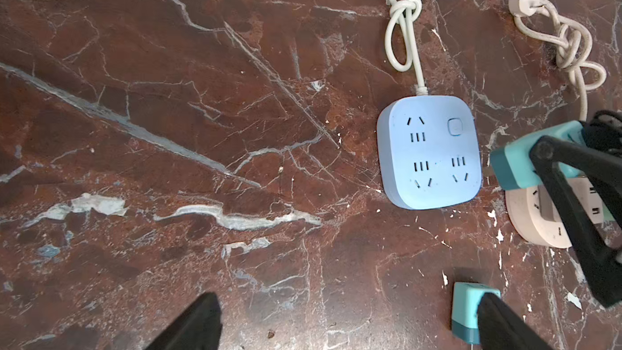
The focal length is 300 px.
the blue socket block seen at (470, 293) offset from fingertips along pointing direction - 12.9 cm
the blue socket block seen at (470, 293) offset from gripper (L/R) - 11.4 cm to the right
